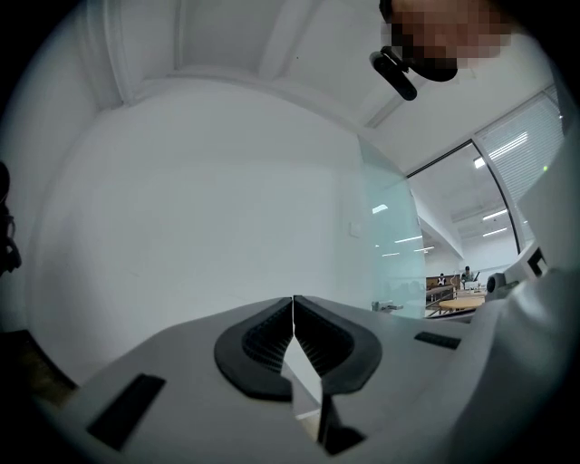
- Okay, the surface at (327, 233) versus the surface at (214, 162): which one's closer to the camera? Reply in plain English.
- The surface at (214, 162) is nearer the lens.
- How far does the camera sit from the surface at (350, 219)? Reply in plain English.
- About 725 mm.
- Give me the range from the camera to the surface at (272, 131). Reply in plain English.
- The depth is 651 mm.
- Estimate the real-world distance between the surface at (314, 207) and the surface at (196, 152). Reply in plain English.
- ~592 mm
- Farther one, the surface at (296, 139) or the surface at (196, 152)? Reply in plain English.
- The more distant is the surface at (296, 139).
